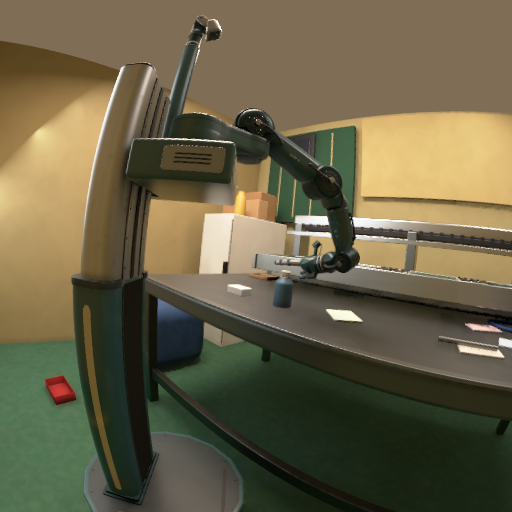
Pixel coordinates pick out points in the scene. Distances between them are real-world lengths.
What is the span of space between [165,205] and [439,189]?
2.639 meters

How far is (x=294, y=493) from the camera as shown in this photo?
74.1cm

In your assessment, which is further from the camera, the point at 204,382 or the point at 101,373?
the point at 204,382

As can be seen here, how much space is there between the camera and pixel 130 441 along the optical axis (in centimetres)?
47.1

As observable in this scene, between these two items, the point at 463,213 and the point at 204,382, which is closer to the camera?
the point at 204,382

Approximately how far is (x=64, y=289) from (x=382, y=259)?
2922mm

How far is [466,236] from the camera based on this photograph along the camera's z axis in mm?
1170

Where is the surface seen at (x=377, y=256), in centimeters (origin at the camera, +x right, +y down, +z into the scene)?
(119.4, 0.5, 234.4)

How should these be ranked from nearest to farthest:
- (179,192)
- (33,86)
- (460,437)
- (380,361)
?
(380,361) → (179,192) → (460,437) → (33,86)

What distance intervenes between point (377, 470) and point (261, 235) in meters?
2.191

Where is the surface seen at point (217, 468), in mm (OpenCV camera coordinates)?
(-130, 717, 656)

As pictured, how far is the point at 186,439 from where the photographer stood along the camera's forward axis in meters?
0.783

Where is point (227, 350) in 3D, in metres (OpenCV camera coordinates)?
(-0.264, 0.875, 2.269)

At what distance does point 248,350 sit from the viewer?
91.55 inches

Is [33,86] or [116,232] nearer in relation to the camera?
[116,232]

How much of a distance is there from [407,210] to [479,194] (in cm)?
74.5

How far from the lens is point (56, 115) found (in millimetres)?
1471

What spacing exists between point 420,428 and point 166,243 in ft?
8.698

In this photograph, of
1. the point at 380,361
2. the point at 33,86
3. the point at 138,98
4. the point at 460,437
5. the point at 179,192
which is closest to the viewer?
the point at 138,98

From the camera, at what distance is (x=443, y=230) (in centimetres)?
127.0

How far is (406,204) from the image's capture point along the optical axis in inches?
84.63

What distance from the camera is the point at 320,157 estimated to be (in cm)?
271.5

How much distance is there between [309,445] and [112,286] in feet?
4.113
